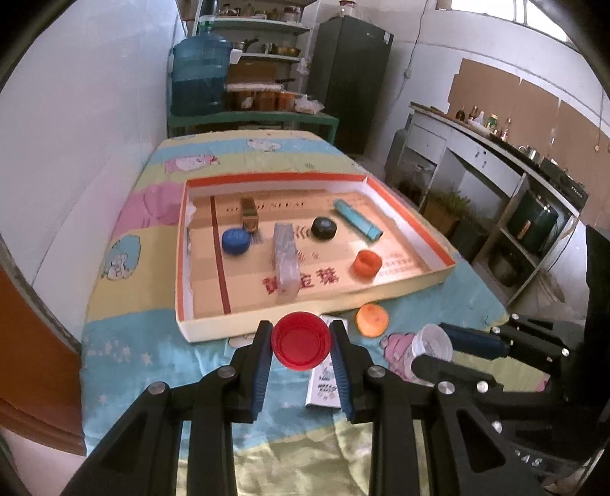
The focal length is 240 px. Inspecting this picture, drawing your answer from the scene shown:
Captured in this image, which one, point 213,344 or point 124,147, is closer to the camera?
point 213,344

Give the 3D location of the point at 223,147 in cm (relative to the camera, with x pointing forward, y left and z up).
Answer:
(48.4, 18.7, 28.4)

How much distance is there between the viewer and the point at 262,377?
8.6 cm

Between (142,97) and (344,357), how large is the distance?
0.628m

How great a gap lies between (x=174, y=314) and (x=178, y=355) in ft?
0.126

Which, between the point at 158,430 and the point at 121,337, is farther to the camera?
the point at 121,337

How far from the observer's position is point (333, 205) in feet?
1.109

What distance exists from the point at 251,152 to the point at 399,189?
1.386m

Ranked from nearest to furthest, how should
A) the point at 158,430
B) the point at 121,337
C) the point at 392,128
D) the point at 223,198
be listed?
the point at 158,430 → the point at 121,337 → the point at 223,198 → the point at 392,128

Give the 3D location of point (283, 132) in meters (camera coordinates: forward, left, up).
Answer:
(0.658, 0.058, 0.430)

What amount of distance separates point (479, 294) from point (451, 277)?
5.5cm

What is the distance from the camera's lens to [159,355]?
14.8 centimetres

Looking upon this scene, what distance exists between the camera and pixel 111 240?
0.225 metres

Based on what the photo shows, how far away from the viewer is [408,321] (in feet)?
0.694

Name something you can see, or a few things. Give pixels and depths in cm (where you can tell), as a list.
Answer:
- tray (313, 309)
- red cap (301, 345): 11.4 cm

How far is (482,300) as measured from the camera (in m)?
0.255

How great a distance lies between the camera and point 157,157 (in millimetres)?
426

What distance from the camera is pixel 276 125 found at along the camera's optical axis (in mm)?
1644
